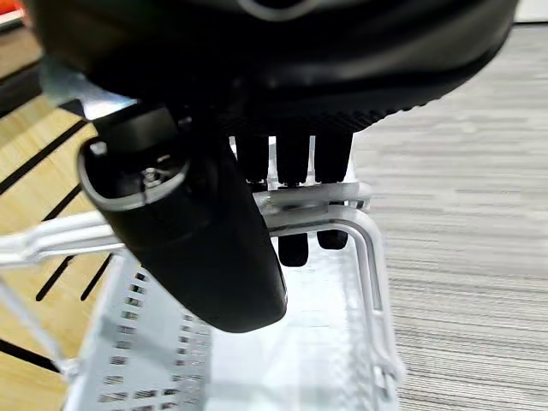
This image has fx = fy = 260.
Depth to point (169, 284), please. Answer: 0.067 metres
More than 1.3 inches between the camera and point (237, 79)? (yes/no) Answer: yes
